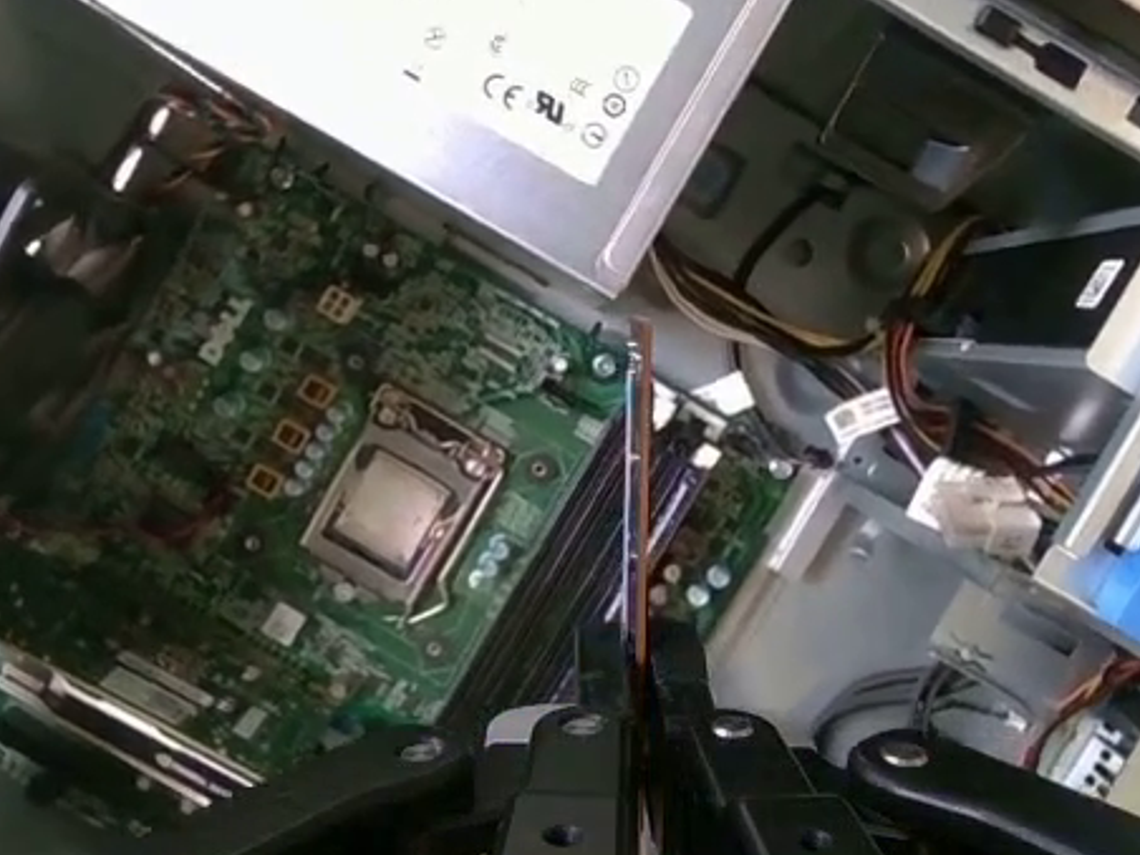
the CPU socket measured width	5.0 cm
